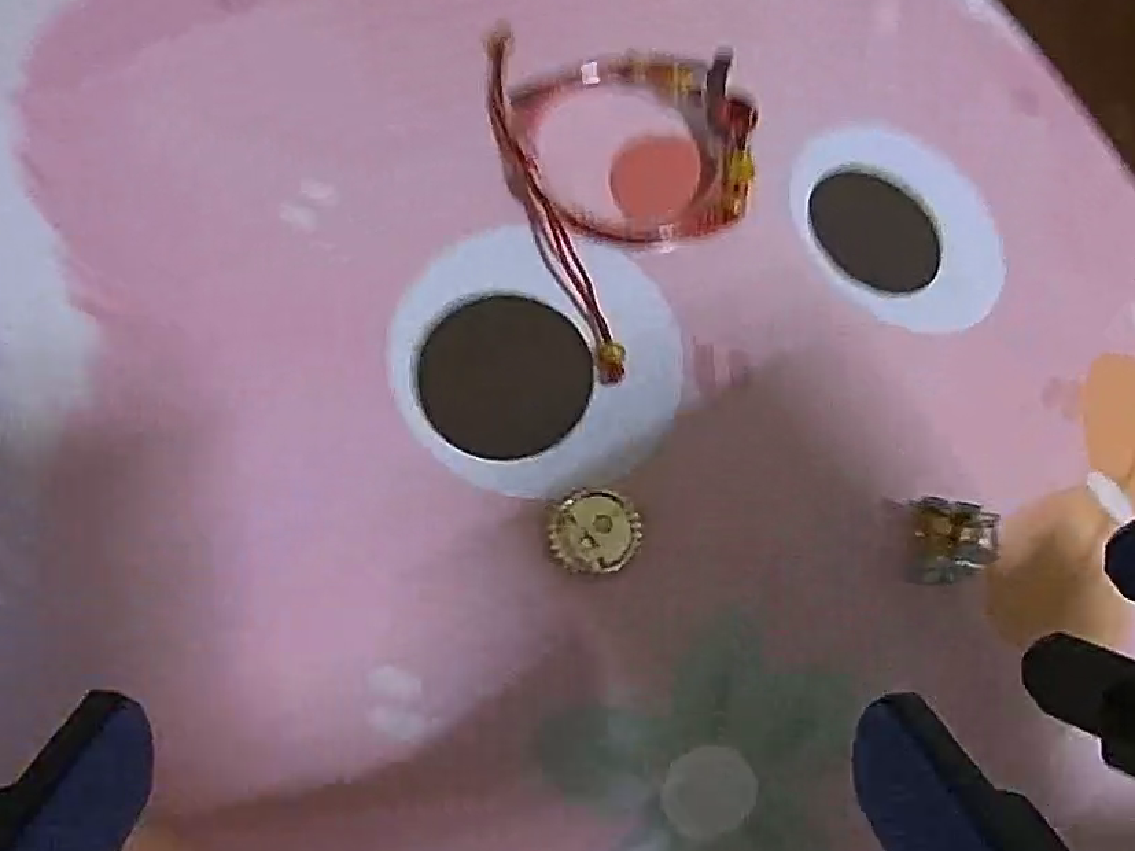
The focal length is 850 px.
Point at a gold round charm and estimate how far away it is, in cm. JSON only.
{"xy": [589, 534], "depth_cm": 18.2}
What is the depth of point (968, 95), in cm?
22.9
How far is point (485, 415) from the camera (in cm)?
19.3
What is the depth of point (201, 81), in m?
0.221
